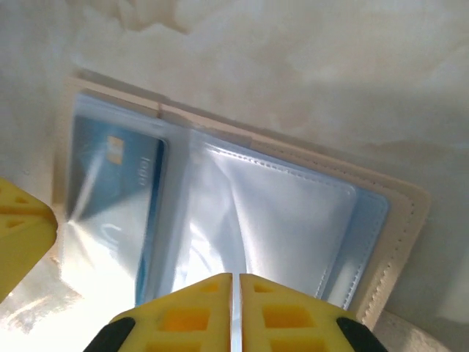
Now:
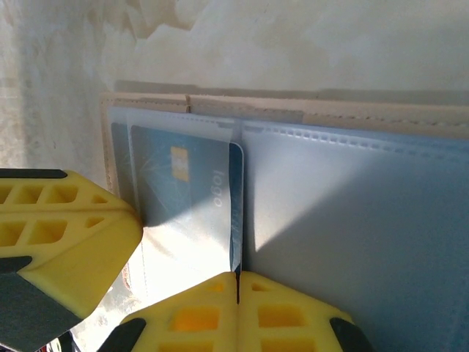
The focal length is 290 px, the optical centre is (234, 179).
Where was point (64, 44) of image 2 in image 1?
[22, 14]
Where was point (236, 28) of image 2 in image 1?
[232, 42]
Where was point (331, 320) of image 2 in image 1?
on the gripper
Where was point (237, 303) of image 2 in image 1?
on the gripper
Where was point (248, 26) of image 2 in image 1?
[244, 43]
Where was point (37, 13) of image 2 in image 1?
out of view
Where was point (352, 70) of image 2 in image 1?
[321, 89]
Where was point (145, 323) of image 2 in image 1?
on the gripper
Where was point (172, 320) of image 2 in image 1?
on the gripper
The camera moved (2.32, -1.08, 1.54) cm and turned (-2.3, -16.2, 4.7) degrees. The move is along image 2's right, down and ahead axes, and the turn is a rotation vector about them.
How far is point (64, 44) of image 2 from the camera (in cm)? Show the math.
Same point in image 1: (22, 14)
Lens distortion: small
Corrected for the turn = (22, 14) rotated by (2.3, 16.2, -4.7) degrees = (115, 37)
Shift in x = 115 - 64 = 51 px
Pixels from centre = 115 - 234 = -119 px
Depth = (focal length * move right - pixels from centre * move ahead) / shift = (290 * 2.32 - (-119) * 1.54) / 51 = (672.8 - (-183.26)) / 51 = 856.06 / 51 = 16.8 cm
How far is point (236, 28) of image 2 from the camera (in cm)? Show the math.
Same point in image 1: (232, 42)
Lens distortion: small
Corrected for the turn = (232, 42) rotated by (2.3, 16.2, -4.7) degrees = (304, 20)
Shift in x = 304 - 236 = 68 px
Pixels from centre = 304 - 234 = 70 px
Depth = (focal length * move right - pixels from centre * move ahead) / shift = (290 * 2.32 - 70 * 1.54) / 68 = (672.8 - 107.8) / 68 = 565 / 68 = 8.3 cm
